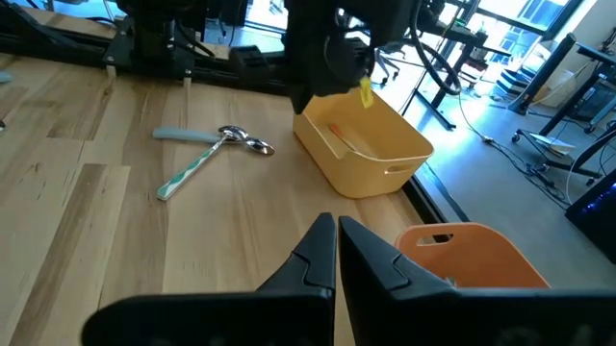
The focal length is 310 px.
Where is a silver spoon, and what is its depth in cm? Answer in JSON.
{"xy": [234, 135], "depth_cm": 43.5}
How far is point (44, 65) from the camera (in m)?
0.435
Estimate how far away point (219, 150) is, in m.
0.415
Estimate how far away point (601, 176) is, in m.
2.751
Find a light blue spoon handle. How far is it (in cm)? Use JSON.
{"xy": [164, 133], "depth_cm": 39.8}
